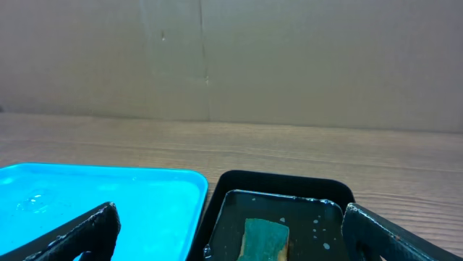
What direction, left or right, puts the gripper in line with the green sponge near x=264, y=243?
right
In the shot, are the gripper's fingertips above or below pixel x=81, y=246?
above
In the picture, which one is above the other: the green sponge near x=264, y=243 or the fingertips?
the fingertips
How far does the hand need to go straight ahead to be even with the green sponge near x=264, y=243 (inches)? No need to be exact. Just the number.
4
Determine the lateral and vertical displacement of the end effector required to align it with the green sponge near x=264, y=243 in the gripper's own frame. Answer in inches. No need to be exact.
2 to the right / 6 down
